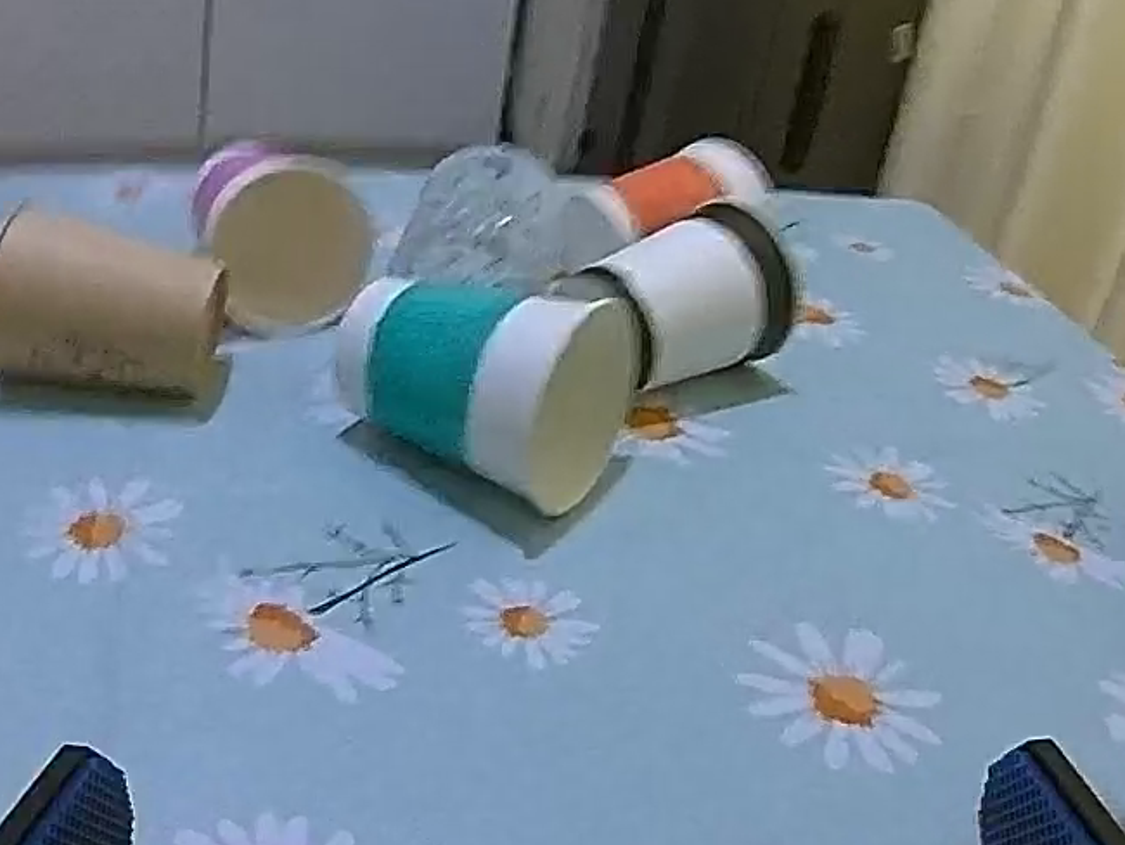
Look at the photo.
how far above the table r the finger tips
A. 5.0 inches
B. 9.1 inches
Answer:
A
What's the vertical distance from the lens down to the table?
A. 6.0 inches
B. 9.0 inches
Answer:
B
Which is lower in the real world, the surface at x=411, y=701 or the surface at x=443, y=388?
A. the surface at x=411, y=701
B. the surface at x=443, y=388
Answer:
A
